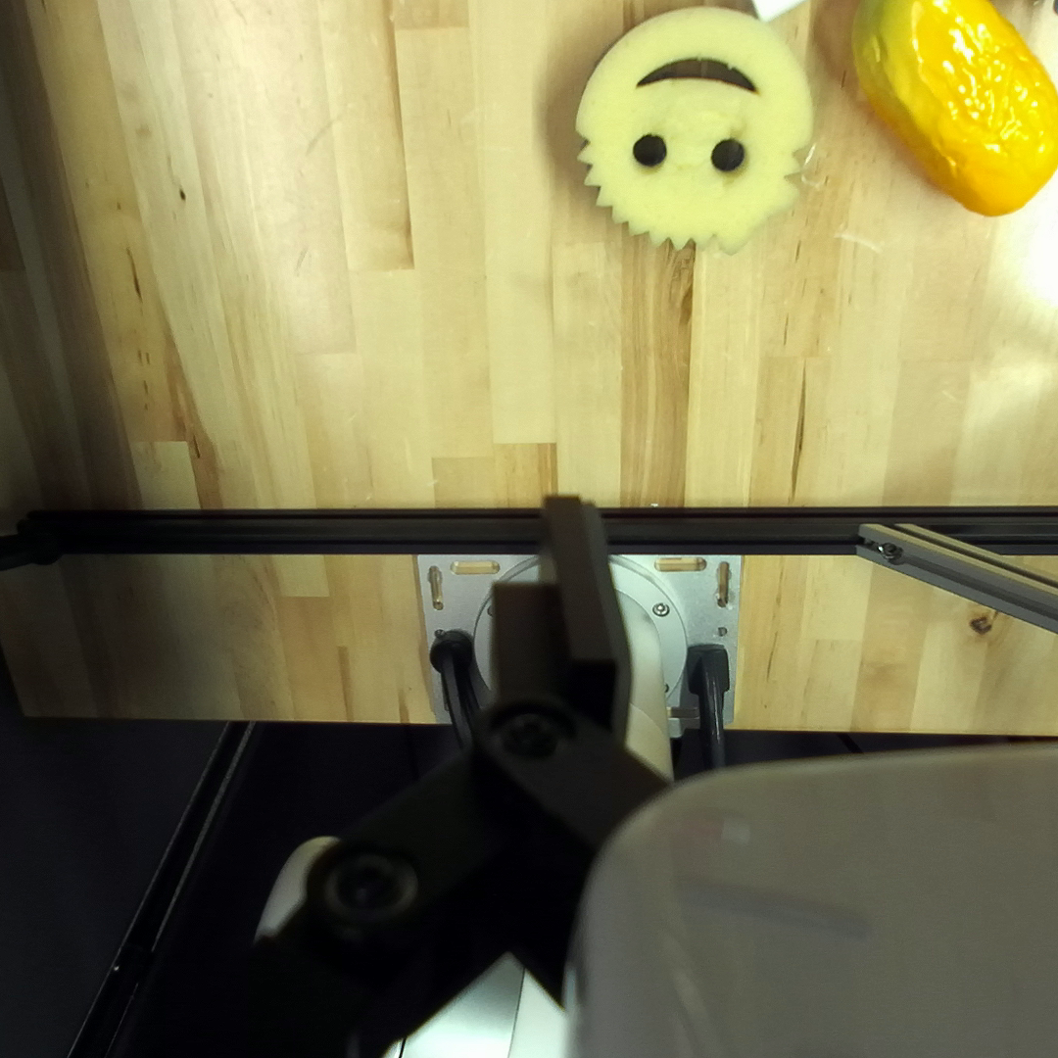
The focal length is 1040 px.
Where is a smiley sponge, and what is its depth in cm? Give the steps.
Pixel: (695, 119)
Edges: (581, 100), (798, 150)
Size in pixels = √((798 − 581)² + (150 − 100)²) = 223 px
Actual size ≈ 9.7 cm
Depth = focal length × actual size ÷ size in pixels = 1040 × 9.7 ÷ 223 = 45.2 cm
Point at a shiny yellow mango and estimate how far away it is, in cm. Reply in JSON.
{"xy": [956, 82], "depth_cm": 42.8}
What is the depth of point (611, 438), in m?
0.570
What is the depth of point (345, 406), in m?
0.579
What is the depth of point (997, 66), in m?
0.425
